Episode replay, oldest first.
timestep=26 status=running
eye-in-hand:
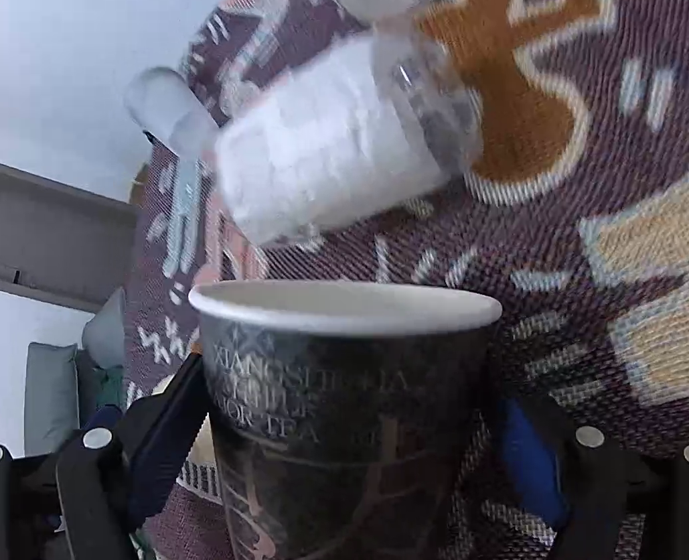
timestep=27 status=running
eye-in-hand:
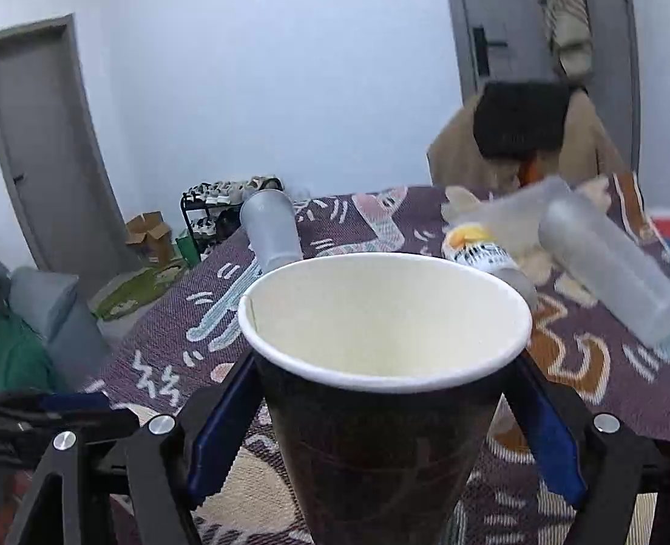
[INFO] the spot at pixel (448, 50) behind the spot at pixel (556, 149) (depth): 0.633 meters.
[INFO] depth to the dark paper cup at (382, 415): 0.076 meters.
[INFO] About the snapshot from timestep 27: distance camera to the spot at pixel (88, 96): 2.049 meters.
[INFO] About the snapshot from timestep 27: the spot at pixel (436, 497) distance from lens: 0.095 meters.
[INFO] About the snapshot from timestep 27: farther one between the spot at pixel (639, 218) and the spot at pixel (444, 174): The spot at pixel (444, 174).
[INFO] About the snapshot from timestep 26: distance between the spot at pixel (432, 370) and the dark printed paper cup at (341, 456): 0.026 meters.
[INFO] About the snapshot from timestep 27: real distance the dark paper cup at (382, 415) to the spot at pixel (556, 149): 0.959 meters.
